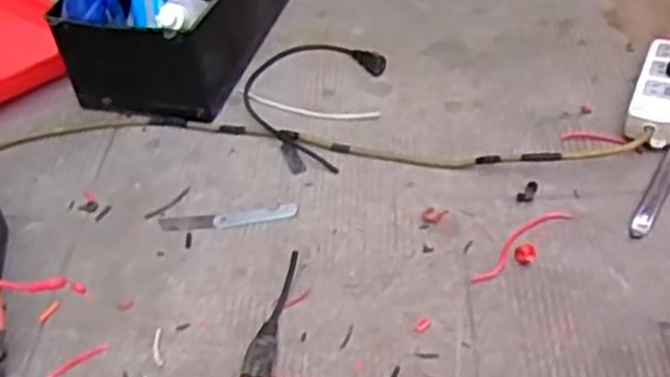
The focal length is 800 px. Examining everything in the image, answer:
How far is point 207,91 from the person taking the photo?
0.949 m

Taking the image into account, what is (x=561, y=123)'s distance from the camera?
90.8 cm

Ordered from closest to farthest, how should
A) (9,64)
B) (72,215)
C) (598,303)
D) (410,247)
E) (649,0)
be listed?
(598,303) < (410,247) < (72,215) < (649,0) < (9,64)

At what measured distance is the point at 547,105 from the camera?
0.923 meters

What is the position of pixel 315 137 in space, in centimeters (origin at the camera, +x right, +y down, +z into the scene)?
(-2.3, -5.8, 91.6)

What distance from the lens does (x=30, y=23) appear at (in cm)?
117.6

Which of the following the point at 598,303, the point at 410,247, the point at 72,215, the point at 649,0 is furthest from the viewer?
the point at 649,0

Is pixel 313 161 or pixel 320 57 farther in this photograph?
pixel 320 57

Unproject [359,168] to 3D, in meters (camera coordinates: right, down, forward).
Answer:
(0.027, -0.022, 0.872)

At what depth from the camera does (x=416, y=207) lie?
82.6cm

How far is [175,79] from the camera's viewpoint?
923 millimetres

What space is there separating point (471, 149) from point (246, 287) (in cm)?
29.5

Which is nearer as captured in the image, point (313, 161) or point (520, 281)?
point (520, 281)

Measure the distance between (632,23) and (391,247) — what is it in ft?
1.595

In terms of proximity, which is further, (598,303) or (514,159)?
(514,159)

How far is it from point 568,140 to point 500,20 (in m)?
0.268

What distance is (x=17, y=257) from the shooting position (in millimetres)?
836

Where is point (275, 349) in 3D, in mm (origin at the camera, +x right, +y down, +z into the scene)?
(-52, 141, 702)

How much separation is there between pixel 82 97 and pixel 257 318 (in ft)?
1.401

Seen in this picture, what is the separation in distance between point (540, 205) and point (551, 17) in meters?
0.345

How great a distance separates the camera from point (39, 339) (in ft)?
2.445

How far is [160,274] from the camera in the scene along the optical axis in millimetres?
795

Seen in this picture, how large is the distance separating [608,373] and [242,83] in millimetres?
553
